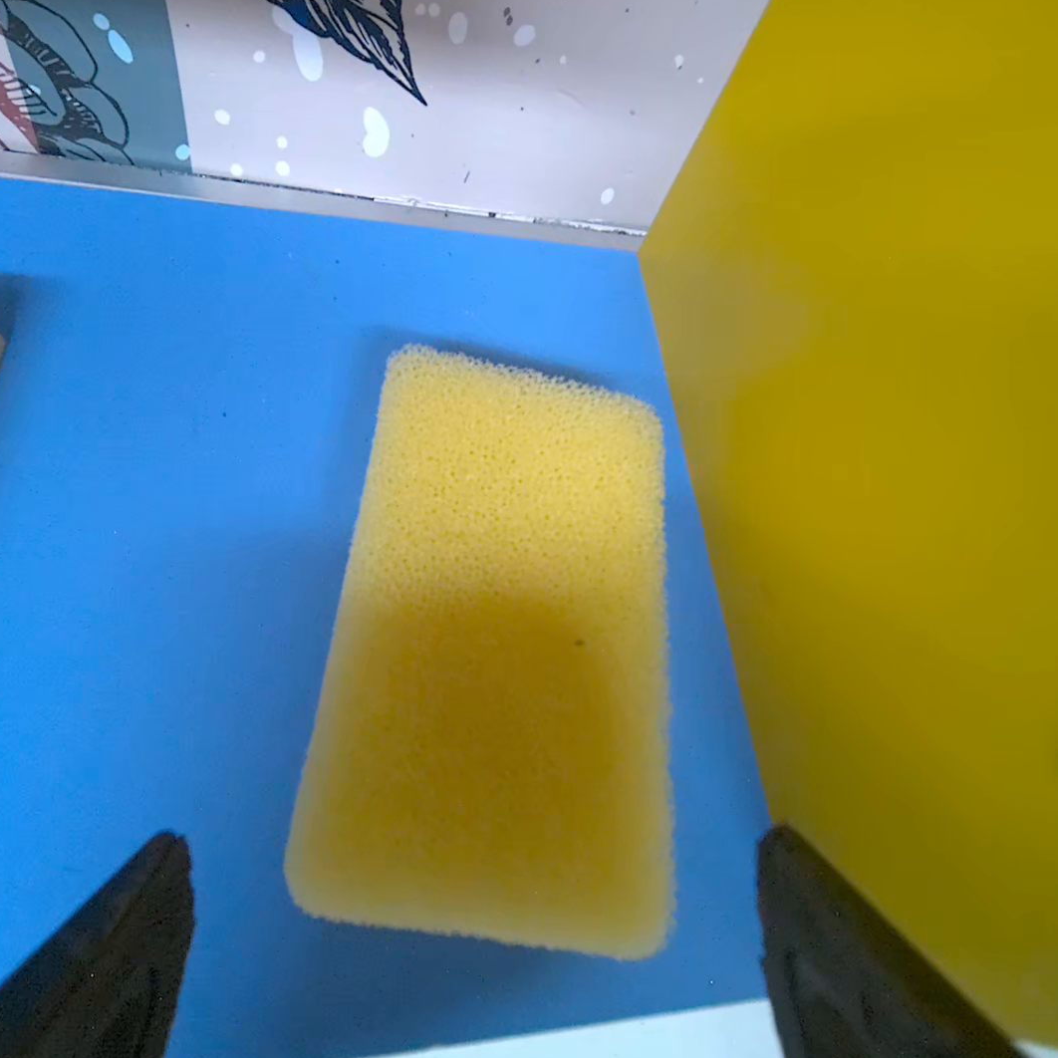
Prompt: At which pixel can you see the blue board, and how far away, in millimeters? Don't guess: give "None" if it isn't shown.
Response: (145, 511), 158 mm

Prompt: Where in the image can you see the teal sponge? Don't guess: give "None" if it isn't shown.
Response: None

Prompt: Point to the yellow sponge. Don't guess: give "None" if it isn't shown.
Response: (497, 636)

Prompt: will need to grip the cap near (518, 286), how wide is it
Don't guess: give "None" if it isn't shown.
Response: None

